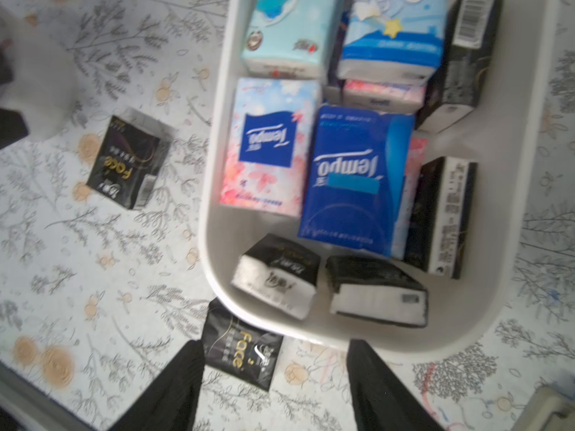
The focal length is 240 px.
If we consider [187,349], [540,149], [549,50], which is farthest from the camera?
[540,149]

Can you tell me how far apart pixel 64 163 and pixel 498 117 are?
0.344 metres

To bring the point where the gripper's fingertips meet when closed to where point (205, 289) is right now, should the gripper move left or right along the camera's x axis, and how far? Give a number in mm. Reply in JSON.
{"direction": "left", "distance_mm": 68}

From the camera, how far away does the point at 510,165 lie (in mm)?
126

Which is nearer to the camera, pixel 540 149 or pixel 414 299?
pixel 414 299

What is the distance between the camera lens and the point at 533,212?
18.1cm

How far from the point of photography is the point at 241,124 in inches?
5.61

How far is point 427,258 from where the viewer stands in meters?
0.142

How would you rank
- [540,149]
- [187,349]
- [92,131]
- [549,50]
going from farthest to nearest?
[92,131]
[540,149]
[549,50]
[187,349]

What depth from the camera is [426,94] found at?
15.7 centimetres

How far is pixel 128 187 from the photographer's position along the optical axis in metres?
0.193

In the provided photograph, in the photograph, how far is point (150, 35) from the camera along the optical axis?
0.705 feet

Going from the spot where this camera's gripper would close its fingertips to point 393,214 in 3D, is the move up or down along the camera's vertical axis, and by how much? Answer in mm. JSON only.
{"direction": "up", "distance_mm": 51}

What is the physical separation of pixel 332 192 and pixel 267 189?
3.6 centimetres

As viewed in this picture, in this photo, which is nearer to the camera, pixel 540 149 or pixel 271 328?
pixel 271 328

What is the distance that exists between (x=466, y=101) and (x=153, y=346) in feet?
0.946

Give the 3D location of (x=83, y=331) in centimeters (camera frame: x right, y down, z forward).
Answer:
(-19.8, 10.4, 22.2)

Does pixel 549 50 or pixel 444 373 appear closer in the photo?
pixel 549 50

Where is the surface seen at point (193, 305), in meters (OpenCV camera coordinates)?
(-0.084, 0.075, 0.210)

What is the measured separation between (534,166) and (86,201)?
0.372 m

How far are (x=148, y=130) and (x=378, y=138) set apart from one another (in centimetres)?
19.8

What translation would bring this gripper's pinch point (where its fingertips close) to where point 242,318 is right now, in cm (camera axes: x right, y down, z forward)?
(-2.2, 0.4, 4.2)

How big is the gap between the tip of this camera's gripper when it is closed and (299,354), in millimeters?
119

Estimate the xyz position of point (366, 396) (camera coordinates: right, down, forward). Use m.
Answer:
(0.026, 0.056, 0.081)

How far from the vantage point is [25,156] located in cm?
23.1

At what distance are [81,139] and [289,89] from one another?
219 millimetres

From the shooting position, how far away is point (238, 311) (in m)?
0.137
